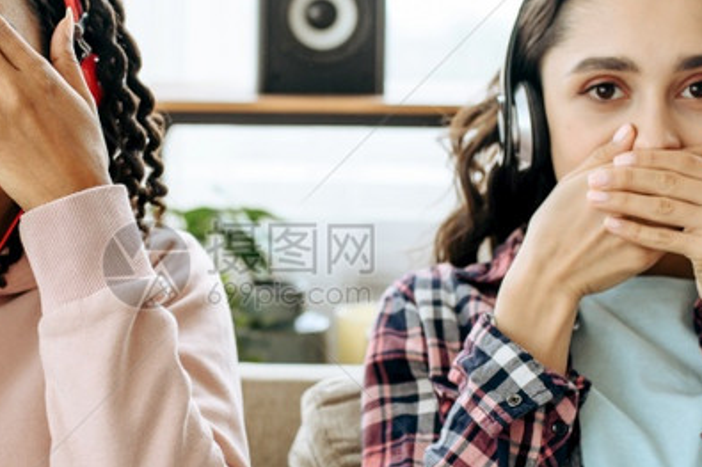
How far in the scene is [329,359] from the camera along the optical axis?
1593 mm

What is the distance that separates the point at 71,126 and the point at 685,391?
1.96 feet

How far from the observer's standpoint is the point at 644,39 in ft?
3.54

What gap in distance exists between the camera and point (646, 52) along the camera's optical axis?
42.5 inches

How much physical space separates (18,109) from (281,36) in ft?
3.90

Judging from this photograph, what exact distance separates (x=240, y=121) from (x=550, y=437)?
1.05m

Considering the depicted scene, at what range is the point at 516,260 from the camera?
1065mm

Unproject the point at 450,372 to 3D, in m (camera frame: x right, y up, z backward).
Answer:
(0.09, -0.12, -1.10)

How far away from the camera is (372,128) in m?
2.02

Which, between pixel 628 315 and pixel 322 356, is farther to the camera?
pixel 322 356

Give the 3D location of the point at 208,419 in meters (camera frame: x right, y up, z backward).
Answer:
(-0.12, -0.16, -1.00)

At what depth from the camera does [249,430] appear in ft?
4.35

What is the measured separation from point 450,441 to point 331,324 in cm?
41

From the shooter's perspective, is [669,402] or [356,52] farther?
[356,52]

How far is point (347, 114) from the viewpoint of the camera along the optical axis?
198 cm

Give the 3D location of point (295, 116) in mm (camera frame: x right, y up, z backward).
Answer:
(-92, 192, -1998)

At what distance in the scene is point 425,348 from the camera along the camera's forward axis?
1131 millimetres

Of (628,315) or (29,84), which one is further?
(628,315)

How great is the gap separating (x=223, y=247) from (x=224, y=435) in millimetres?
329

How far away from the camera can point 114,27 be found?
1117 mm

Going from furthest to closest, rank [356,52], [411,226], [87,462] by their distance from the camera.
1. [356,52]
2. [411,226]
3. [87,462]

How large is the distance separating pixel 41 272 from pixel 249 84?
1.45 m

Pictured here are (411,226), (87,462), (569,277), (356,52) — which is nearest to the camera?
(87,462)
